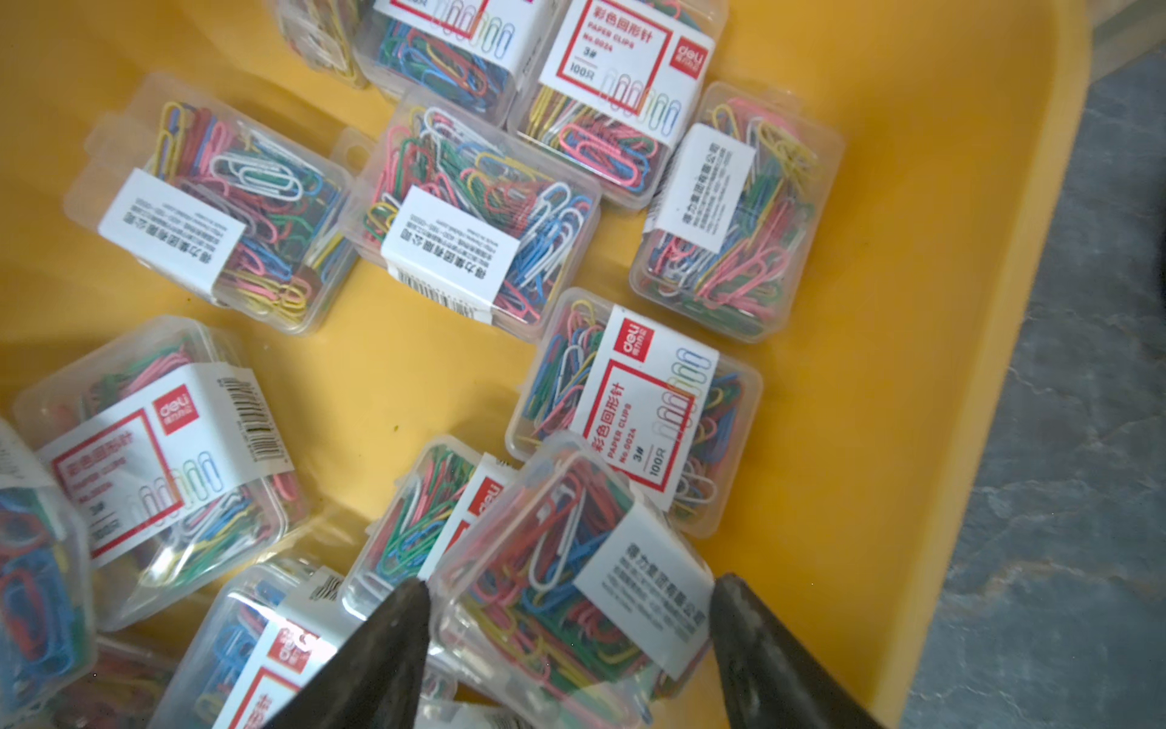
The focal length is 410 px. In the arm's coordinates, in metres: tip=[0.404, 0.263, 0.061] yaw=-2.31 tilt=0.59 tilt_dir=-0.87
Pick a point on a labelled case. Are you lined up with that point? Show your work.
Labelled case: at (245, 175)
Where the gripper would land: (567, 568)
Offset right in the picture ~ -0.098 m
Offset up in the picture ~ 0.104 m
Picture right, in the arm's axes = (cos(yaw), sin(yaw)) = (cos(-2.31), sin(-2.31)) = (-0.674, -0.739)
Picture up, in the arm's axes = (-sin(yaw), cos(yaw)) = (0.739, -0.674)
Move = offset right * picture right + offset up * picture up = -0.098 * (-0.674, -0.739) + 0.104 * (0.739, -0.674) = (0.143, 0.002) m
Goal = tip + move = (0.404, 0.263) + (0.143, 0.002) = (0.547, 0.265) m
Distance to move = sqrt(0.143**2 + 0.002**2) = 0.143 m
Lined up (within 0.02 m)? 0.143 >= 0.02, so no
